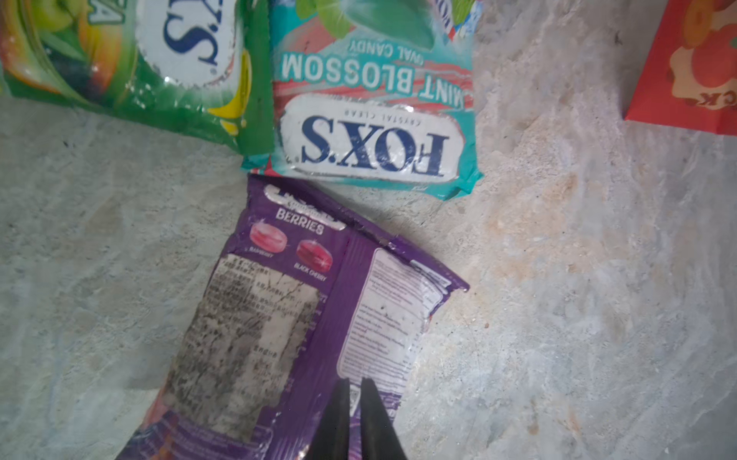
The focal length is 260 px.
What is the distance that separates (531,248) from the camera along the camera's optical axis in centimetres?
19.2

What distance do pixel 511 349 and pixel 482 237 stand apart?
0.084m

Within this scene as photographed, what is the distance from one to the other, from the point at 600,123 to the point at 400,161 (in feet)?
0.630

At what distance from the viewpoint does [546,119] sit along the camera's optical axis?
18.9cm

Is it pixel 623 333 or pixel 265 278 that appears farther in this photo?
pixel 623 333

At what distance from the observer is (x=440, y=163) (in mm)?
133

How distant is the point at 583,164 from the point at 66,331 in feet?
1.117

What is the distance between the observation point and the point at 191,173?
5.28 inches

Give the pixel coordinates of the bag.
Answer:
[686, 79]

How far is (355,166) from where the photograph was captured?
0.127 m

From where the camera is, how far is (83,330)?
4.96 inches

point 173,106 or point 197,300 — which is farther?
point 197,300

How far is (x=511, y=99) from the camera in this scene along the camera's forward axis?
0.592ft

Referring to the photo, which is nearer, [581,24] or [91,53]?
[91,53]

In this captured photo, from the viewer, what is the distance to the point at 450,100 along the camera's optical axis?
130mm

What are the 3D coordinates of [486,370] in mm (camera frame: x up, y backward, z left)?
(-88, -187, -94)

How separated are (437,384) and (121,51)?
23.3 centimetres

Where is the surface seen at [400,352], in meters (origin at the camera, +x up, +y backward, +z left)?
(-0.054, -0.135, -0.022)
